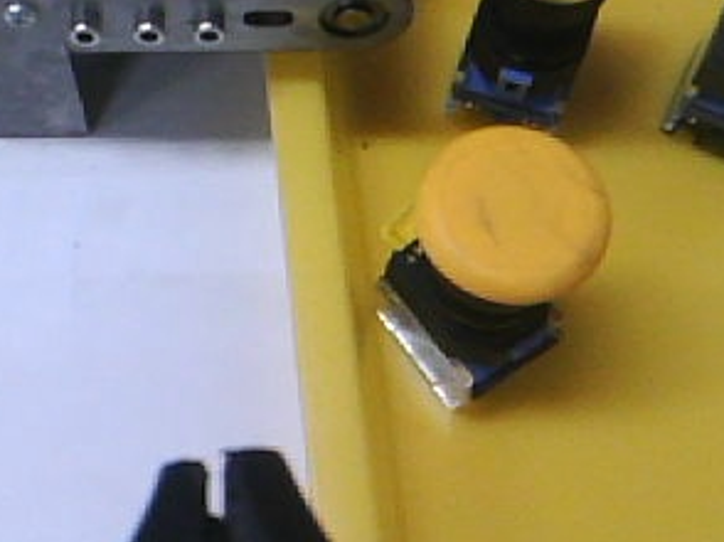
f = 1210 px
(1) What is the distance between the spot at (230, 210) and the spot at (478, 124), measured point to point? (Unit: meters) Answer in JSON.
Solution: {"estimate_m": 0.072}
(2) What's the distance to the spot at (289, 452) from the camera position? (Unit: meters) Answer in JSON.
Solution: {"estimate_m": 0.298}
(3) The spot at (547, 60) is less than 0.6 meters from camera, true? Answer in JSON.
Solution: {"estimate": true}
(4) Give the depth of the spot at (678, 52) relative to the camera. (Unit: meters) Answer in JSON.
Solution: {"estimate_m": 0.351}
(5) Guess how far the spot at (205, 171) is from the lens. (Unit: meters) Answer in JSON.
Solution: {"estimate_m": 0.326}
(6) What is the depth value of the spot at (478, 124)? (Unit: meters) Answer in JSON.
Solution: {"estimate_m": 0.335}
(7) Find the depth of the spot at (230, 210). (Unit: meters) Answer in JSON.
Solution: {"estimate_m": 0.322}
